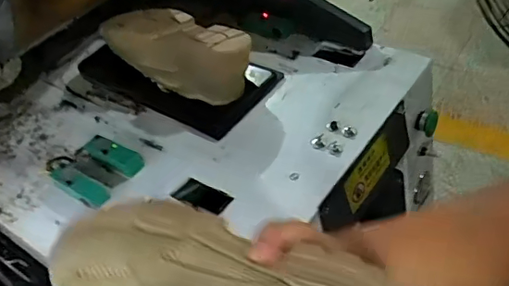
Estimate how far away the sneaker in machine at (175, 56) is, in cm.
76.9
